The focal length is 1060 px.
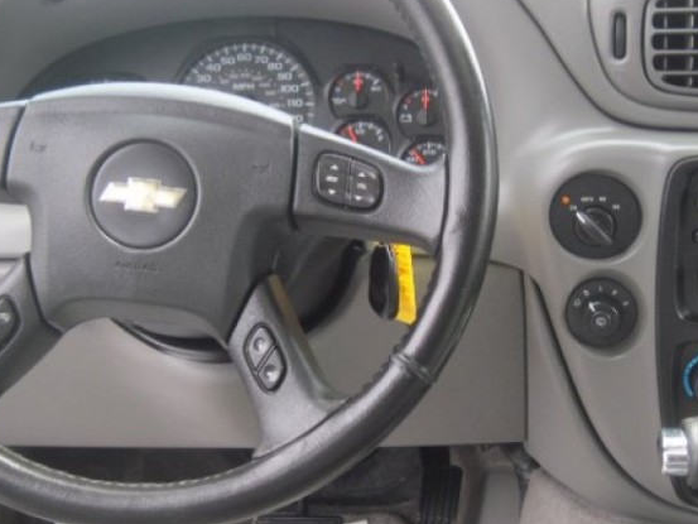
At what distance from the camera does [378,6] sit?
1213 mm

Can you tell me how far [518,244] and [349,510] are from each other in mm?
682

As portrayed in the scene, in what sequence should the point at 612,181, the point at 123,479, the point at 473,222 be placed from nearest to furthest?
the point at 473,222 < the point at 612,181 < the point at 123,479

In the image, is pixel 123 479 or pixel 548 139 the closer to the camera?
pixel 548 139

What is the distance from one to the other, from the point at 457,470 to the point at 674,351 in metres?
0.53

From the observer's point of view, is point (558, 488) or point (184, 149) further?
point (558, 488)

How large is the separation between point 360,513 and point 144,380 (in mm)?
528

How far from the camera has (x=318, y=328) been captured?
1251 mm

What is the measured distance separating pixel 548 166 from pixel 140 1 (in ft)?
1.75

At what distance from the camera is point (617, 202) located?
1129 mm

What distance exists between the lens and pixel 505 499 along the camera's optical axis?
5.21 ft

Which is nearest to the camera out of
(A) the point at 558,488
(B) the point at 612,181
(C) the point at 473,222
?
(C) the point at 473,222

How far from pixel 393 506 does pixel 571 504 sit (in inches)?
16.0

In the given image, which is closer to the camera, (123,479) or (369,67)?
(369,67)

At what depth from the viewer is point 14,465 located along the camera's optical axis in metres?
0.86

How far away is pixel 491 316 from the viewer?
1.23m

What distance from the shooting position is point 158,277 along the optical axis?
3.06 feet

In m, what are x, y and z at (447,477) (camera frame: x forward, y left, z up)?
(1.60, -0.15, -0.32)

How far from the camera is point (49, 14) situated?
1284 millimetres

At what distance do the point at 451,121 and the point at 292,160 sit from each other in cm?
15

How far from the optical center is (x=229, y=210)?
92cm

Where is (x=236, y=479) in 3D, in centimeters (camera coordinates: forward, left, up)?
(84, 9, -17)

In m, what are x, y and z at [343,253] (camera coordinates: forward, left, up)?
(1.18, 0.01, 0.01)
